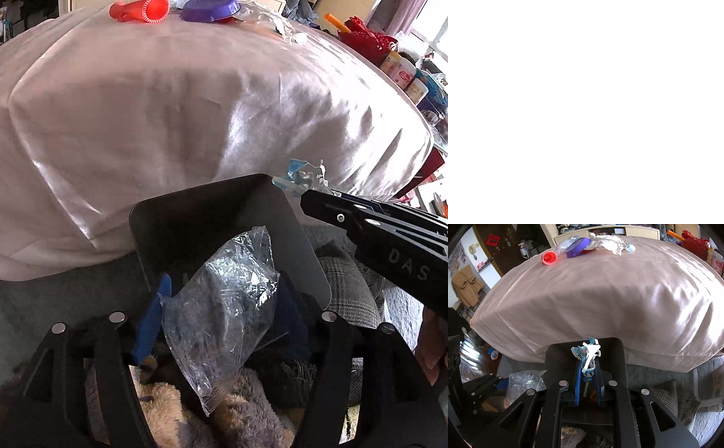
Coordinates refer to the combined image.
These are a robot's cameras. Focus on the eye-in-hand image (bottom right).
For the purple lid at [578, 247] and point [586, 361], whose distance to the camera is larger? The purple lid at [578, 247] lies farther out.
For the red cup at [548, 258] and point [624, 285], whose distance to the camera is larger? The red cup at [548, 258] lies farther out.
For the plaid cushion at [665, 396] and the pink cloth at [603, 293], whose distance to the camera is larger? The plaid cushion lies farther out.
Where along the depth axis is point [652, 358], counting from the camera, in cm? About 24cm.
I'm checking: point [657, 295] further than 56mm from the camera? Yes.
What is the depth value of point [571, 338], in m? Depth: 0.24m.
